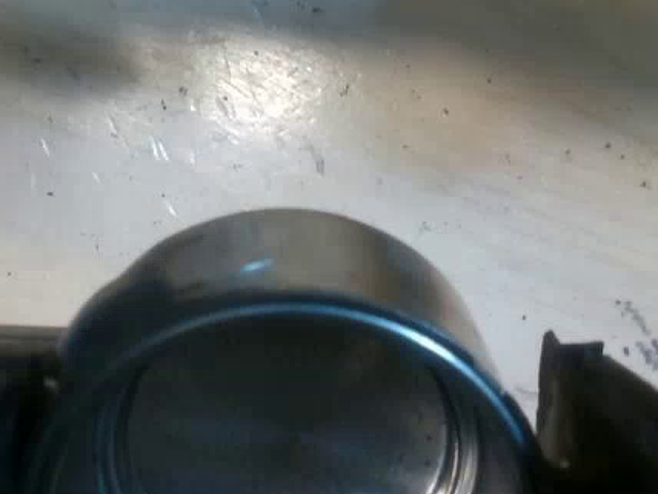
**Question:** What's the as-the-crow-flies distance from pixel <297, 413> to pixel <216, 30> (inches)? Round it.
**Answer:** Somewhere around 5in.

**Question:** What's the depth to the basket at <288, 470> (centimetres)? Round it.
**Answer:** Its depth is about 13cm.

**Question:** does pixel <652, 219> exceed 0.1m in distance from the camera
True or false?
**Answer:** true

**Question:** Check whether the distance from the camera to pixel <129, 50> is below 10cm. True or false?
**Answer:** false

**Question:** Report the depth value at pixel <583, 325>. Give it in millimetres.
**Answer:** It's about 253mm away.

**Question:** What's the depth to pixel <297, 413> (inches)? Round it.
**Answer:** Its depth is about 5in.

